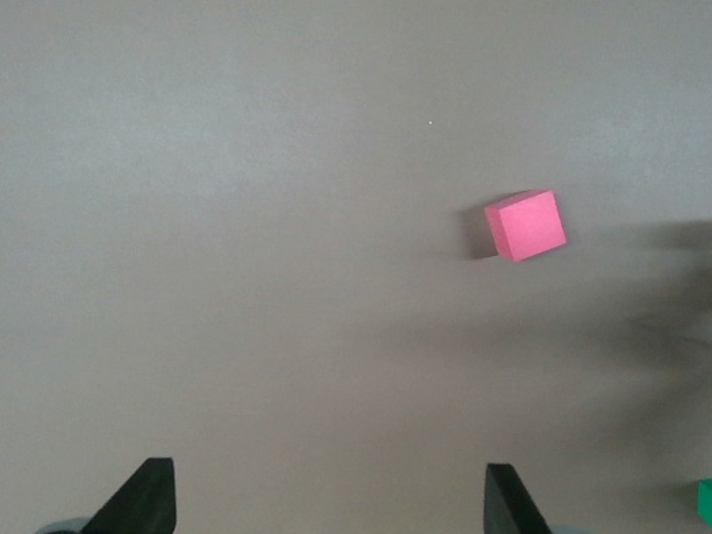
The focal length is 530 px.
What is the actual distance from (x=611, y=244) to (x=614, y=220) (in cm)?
2.9

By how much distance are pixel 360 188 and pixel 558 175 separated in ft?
0.752

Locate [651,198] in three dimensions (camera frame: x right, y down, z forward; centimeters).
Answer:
(34.5, -8.0, 61.2)

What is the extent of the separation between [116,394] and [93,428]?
5.6 centimetres

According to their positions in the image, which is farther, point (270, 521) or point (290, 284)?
point (270, 521)

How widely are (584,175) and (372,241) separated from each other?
0.256 m

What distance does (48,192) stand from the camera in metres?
0.606

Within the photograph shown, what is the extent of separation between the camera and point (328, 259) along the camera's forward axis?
2.033ft

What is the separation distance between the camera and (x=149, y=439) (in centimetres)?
65.1

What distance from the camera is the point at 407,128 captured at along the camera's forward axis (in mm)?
599

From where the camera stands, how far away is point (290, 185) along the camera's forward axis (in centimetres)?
60.7

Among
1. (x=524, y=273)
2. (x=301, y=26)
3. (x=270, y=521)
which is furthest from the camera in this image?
(x=270, y=521)

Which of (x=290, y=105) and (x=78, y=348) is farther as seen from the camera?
(x=78, y=348)

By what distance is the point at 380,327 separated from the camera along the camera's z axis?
2.074 feet

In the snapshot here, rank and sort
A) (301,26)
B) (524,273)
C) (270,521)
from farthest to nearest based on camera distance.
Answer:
(270,521)
(524,273)
(301,26)

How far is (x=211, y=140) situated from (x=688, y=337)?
0.616m

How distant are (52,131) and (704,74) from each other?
2.401ft

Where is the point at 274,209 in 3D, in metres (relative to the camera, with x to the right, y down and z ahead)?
(-0.093, -0.066, 0.611)

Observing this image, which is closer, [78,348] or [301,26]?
[301,26]

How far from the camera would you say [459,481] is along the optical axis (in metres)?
0.663

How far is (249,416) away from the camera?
0.647 metres

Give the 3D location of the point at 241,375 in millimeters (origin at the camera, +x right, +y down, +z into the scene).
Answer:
(-139, 132, 640)

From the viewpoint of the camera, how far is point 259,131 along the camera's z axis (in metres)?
0.598
